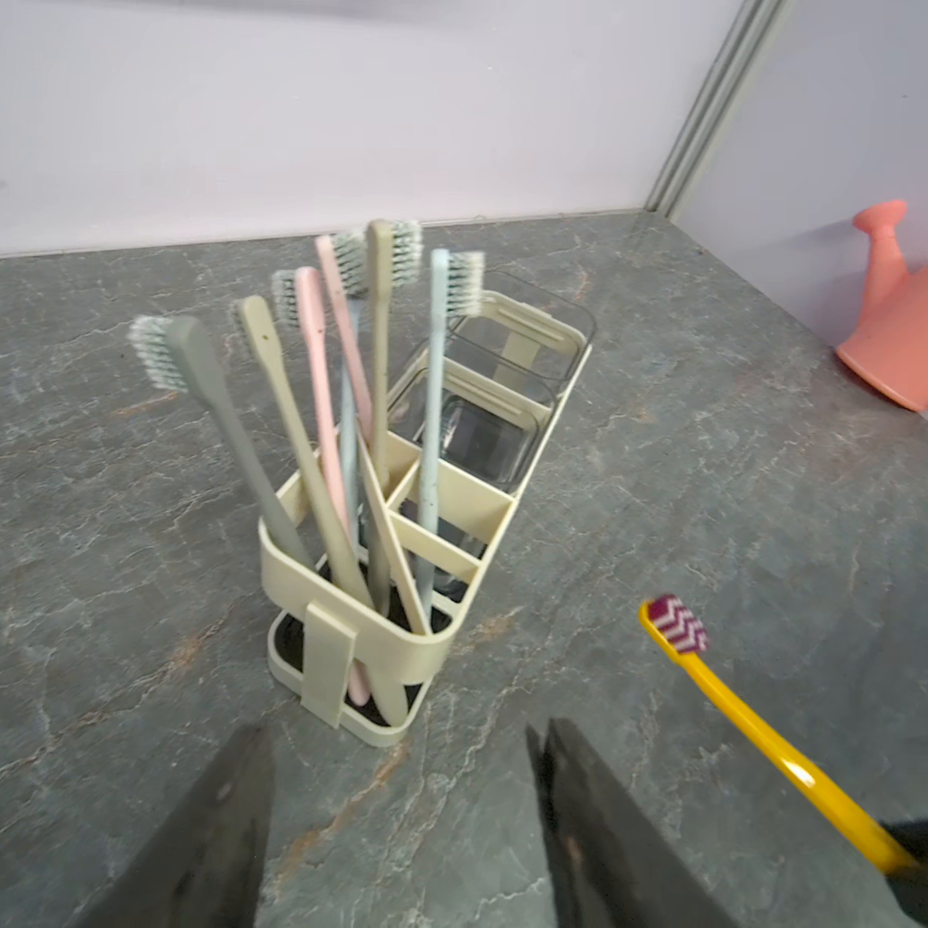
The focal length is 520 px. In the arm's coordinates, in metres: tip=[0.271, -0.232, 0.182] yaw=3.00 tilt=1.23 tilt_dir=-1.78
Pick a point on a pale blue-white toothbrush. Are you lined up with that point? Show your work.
Pale blue-white toothbrush: pixel (458, 272)
Going straight down, the gripper lands at: (324, 882)
Offset right in the picture: about 0.016 m
Offset up in the picture: about 0.122 m
Picture right, in the arm's axes = (cos(yaw), sin(yaw)) = (cos(3.00), sin(3.00)) = (-0.990, 0.141)
Picture up, in the arm's axes = (-sin(yaw), cos(yaw)) = (-0.141, -0.990)
Move = offset right * picture right + offset up * picture up = 0.016 * (-0.990, 0.141) + 0.122 * (-0.141, -0.990) = (-0.033, -0.119) m
Target = tip + move = (0.271, -0.232) + (-0.033, -0.119) = (0.238, -0.351) m
Distance to move = sqrt((-0.033)^2 + (-0.119)^2) = 0.123 m
Lined up (within 0.02 m)? 0.123 >= 0.02, so no
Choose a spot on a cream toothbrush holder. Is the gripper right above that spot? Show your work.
Cream toothbrush holder: pixel (329, 632)
Going straight down, the gripper lands at: (324, 882)
Offset right in the picture: about -0.011 m
Offset up in the picture: about 0.057 m
Picture right, in the arm's axes = (cos(yaw), sin(yaw)) = (cos(3.00), sin(3.00)) = (-0.990, 0.141)
Picture up, in the arm's axes = (-sin(yaw), cos(yaw)) = (-0.141, -0.990)
Move = offset right * picture right + offset up * picture up = -0.011 * (-0.990, 0.141) + 0.057 * (-0.141, -0.990) = (0.003, -0.058) m
Target = tip + move = (0.271, -0.232) + (0.003, -0.058) = (0.274, -0.290) m
Distance to move = sqrt(0.003^2 + (-0.058)^2) = 0.058 m
Lined up (within 0.02 m)? 0.058 >= 0.02, so no
